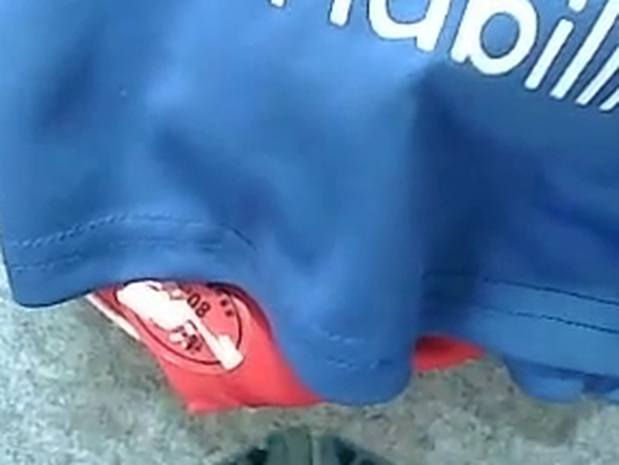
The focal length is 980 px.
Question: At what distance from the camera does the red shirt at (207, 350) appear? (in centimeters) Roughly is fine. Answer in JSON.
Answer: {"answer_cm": 24}

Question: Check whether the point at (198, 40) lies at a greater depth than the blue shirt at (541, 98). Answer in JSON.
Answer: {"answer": true}

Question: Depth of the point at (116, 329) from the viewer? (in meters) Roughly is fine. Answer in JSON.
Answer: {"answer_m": 0.27}

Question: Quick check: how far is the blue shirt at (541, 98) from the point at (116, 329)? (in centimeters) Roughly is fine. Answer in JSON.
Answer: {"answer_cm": 15}

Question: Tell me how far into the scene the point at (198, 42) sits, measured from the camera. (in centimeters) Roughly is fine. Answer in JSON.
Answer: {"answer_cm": 20}

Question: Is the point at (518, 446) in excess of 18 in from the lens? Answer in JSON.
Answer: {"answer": false}

